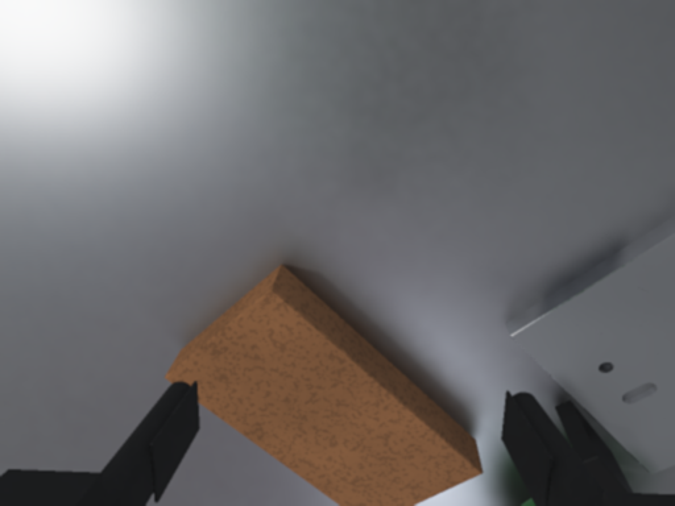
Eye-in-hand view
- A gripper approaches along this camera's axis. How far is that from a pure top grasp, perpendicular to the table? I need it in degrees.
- About 29 degrees
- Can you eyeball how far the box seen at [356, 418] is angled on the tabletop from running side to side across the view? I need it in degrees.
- About 46 degrees
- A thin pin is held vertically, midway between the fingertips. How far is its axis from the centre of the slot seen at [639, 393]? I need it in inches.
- About 7 in
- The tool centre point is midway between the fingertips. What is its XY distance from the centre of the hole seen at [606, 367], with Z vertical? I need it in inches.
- About 6 in
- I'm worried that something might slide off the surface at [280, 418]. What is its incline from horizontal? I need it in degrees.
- About 0 degrees
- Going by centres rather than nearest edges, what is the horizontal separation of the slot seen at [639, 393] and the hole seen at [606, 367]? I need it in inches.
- About 1 in
